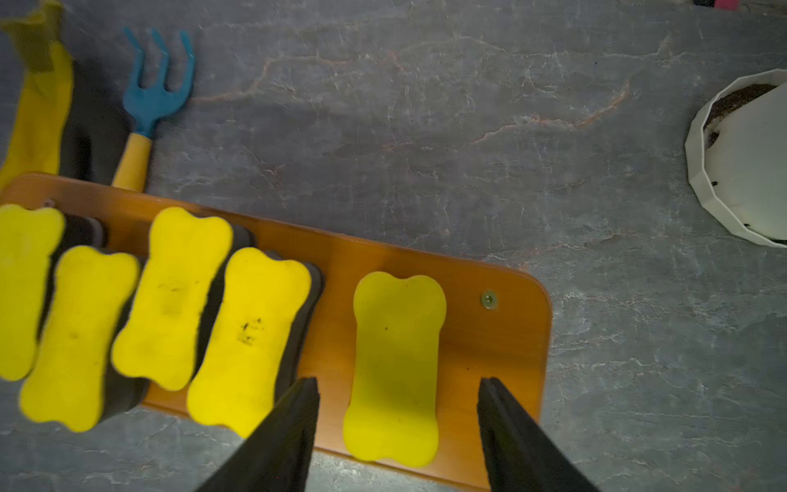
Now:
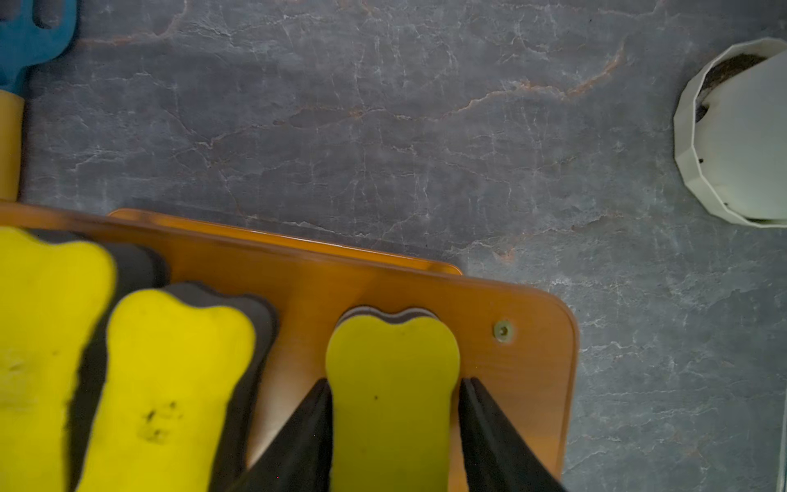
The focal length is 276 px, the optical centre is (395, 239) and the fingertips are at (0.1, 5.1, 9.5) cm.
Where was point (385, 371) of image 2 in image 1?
[393, 308]
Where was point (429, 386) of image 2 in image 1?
[424, 323]
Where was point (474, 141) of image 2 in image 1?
[489, 167]
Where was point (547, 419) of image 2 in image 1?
[526, 374]
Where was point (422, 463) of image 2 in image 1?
[418, 380]
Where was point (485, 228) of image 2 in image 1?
[500, 243]
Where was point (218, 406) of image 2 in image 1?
[286, 324]
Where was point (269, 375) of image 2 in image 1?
[315, 321]
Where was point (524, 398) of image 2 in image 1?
[506, 354]
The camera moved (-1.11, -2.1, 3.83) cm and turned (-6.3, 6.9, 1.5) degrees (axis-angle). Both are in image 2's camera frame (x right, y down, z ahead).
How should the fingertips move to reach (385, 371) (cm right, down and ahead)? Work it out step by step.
In image 1: (393, 308)
Lens distortion: small
Corrected for the turn = (393, 308) rotated by (6.3, -6.9, -1.5) degrees = (361, 277)
Shift in y = 277 - 371 = -94 px
Pixels from centre = 277 - 239 = 38 px
Depth = (focal length * move down - pixels from centre * move ahead) / shift = (276 * (-2.1) - 38 * 3.83) / (-94) = (-579.6 - 145.54) / (-94) = -725.14 / (-94) = 7.7 cm
Right of the camera ~ -0.3 cm
Down from the camera ~ 3.4 cm
From the fingertips = (right, down, depth) - fingertips = (-0.3, 3.4, 7.7) - (0.1, 5.1, 9.5) = (-0.4, -1.7, -1.8) cm
Is that point where the fingertips would close? no
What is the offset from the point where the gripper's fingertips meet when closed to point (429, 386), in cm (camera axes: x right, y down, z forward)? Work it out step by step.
In image 1: (424, 323)
Lens distortion: small
Corrected for the turn = (424, 323) rotated by (6.3, -6.9, -1.5) degrees = (392, 290)
Shift in y = 290 - 386 = -96 px
Pixels from centre = 290 - 239 = 51 px
Depth = (focal length * move down - pixels from centre * move ahead) / shift = (276 * (-2.1) - 51 * 3.83) / (-96) = (-579.6 - 195.33) / (-96) = -774.93 / (-96) = 8.1 cm
Right of the camera ~ 1.0 cm
Down from the camera ~ 4.0 cm
From the fingertips = (right, down, depth) - fingertips = (1.0, 4.0, 8.1) - (0.1, 5.1, 9.5) = (0.9, -1.1, -1.4) cm
Is that point where the fingertips would close? maybe
